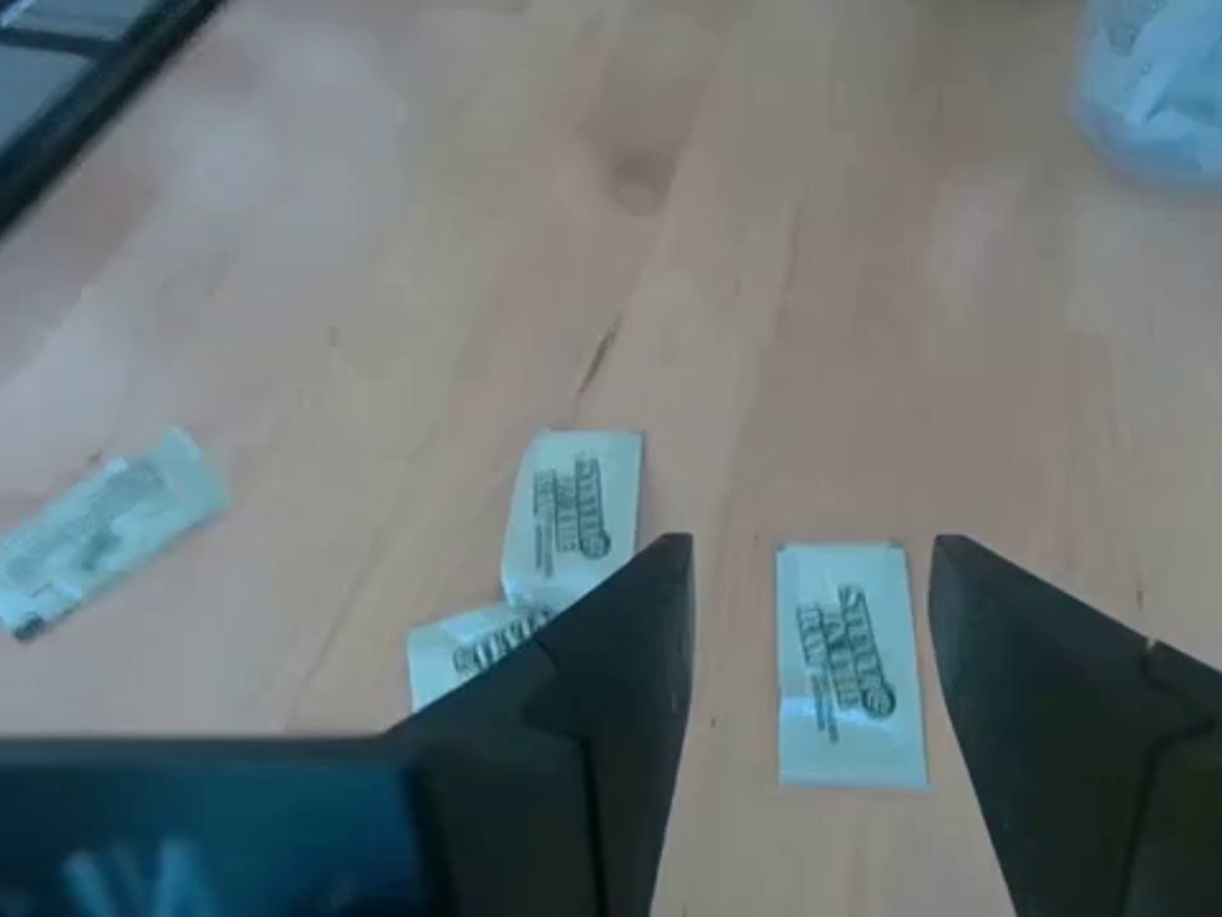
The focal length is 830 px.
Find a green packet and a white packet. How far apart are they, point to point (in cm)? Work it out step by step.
Green packet: at (154, 495), depth ≈ 23.9 cm
White packet: at (849, 666), depth ≈ 20.8 cm
Difference in the image plane ≈ 20.1 cm
Depth difference = 23.9 - 20.8 = 3.1 cm
Straight-line distance = √(difference in the image plane² + depth difference²) = √(20.1² + 3.1²) = 20.3 cm
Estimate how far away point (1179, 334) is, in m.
0.262
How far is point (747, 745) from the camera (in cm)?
19.9
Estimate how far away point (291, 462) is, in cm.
24.4
